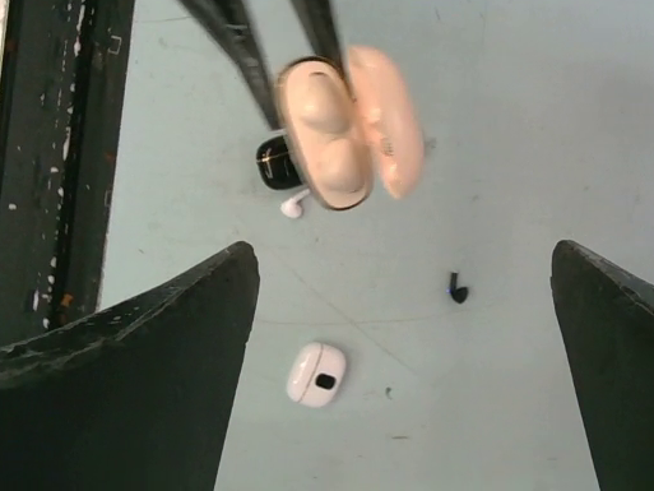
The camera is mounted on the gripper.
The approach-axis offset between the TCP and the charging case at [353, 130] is 48 mm.
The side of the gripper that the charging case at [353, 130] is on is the left.
